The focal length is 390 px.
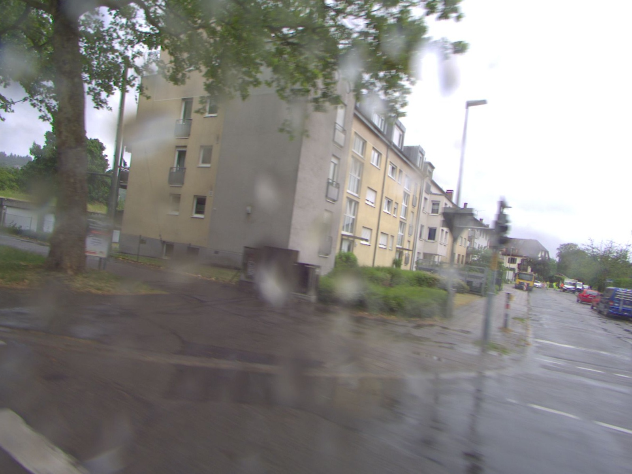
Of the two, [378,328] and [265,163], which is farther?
[265,163]

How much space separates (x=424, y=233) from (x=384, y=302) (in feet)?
107

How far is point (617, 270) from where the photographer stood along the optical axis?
6312 centimetres

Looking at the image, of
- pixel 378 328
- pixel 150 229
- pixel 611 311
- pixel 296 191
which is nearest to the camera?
pixel 378 328

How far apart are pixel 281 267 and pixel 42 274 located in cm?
606

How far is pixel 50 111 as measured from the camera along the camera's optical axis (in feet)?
42.3

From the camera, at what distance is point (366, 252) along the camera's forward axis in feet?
92.8

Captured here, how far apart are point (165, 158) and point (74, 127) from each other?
15.7 m

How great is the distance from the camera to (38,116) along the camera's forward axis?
12.8 metres

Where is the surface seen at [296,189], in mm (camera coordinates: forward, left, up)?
(17053, 856, 2005)

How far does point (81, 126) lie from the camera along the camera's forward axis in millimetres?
8253

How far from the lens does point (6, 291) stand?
21.7 feet

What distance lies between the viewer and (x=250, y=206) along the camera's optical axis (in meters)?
18.2

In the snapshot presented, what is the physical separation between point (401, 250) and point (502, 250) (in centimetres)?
2652

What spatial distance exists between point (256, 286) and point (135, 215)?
607 inches

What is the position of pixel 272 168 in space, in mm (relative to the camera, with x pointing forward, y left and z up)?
(17778, 1998, 3017)

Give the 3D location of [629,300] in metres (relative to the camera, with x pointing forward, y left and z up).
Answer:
(24.78, -19.66, -3.83)

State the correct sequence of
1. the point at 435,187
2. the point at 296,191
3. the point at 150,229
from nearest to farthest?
1. the point at 296,191
2. the point at 150,229
3. the point at 435,187

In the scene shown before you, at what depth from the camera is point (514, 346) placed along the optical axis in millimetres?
9607

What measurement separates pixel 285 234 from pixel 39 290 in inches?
426

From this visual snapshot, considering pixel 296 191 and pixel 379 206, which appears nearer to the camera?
pixel 296 191

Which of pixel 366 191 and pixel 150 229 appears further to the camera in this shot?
pixel 366 191

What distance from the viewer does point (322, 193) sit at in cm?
1908
